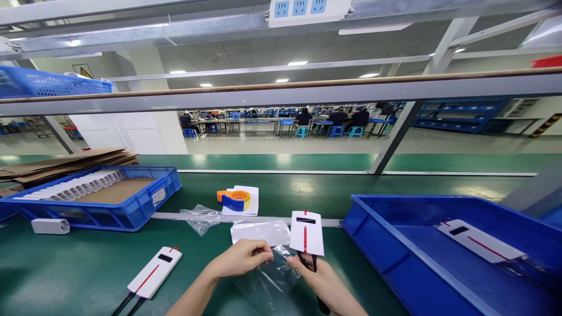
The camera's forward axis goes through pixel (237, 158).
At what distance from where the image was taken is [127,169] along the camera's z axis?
0.780 m

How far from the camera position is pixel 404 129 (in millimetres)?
710

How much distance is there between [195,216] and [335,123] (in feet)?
18.524

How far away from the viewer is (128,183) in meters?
0.739

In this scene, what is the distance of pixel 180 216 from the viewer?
547mm

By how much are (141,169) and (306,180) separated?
1.016 metres

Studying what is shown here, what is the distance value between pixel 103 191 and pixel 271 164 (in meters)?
4.940

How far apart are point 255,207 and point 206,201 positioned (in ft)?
1.275

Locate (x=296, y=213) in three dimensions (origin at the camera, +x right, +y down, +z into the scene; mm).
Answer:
(165, 203, 387)

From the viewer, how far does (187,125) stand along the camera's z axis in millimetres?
5250

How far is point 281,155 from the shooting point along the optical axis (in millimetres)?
5359

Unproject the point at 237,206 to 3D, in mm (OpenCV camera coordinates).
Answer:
(-1, 267, 577)

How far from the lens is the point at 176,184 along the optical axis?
73.7 cm

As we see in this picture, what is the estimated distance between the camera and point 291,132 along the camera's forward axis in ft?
16.220

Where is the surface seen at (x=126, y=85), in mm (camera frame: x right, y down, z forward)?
(-1294, -1133, 1612)

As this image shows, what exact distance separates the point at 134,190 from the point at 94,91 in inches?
22.24

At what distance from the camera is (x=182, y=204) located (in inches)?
31.74

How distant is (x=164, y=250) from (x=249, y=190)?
0.429 meters
